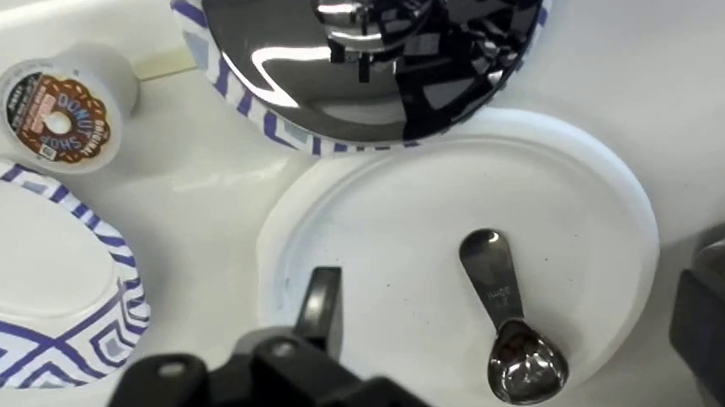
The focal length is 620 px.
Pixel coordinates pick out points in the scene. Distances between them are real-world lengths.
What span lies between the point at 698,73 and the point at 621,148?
0.049 meters

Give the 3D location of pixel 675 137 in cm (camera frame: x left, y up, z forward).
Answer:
(-16.1, 3.4, 31.2)

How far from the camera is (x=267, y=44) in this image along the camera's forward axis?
24.1 centimetres

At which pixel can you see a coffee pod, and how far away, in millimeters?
[61, 111], 262 millimeters

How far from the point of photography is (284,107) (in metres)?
0.252

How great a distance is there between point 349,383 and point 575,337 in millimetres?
310

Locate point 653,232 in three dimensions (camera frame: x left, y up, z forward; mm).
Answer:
(-158, -16, 328)

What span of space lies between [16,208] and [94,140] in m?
0.099

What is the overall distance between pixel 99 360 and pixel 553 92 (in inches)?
11.15

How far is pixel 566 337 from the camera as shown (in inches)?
14.78

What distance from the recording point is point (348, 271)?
35.3 cm

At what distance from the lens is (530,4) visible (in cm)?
23.9

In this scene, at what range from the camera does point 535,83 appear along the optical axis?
11.71 inches

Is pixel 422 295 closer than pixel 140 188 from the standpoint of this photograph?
No

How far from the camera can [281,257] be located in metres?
0.336

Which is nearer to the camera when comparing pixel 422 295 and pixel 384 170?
pixel 384 170

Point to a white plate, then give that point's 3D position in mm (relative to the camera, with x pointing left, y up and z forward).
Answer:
(394, 240), at (-18, -21, 343)

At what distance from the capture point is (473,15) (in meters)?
0.241

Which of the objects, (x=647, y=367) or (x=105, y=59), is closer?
(x=105, y=59)
